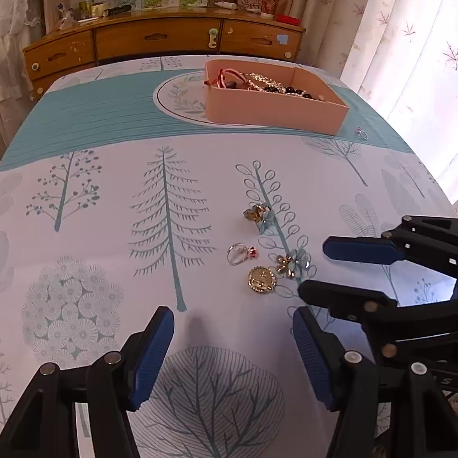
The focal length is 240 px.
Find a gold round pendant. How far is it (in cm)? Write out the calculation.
Position in the image: (261, 280)
Opposite edges: (247, 282), (275, 277)
Span in pixels = sqrt((275 - 247)**2 + (282 - 277)**2) = 28 px
Actual span ~ 2.0 cm
Depth = focal length * actual span / span in pixels = 240 * 2.0 / 28 = 17.1 cm
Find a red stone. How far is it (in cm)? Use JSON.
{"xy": [240, 253], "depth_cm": 17.0}
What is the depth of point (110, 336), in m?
0.127
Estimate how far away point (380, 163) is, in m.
0.266
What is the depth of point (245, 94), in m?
0.219
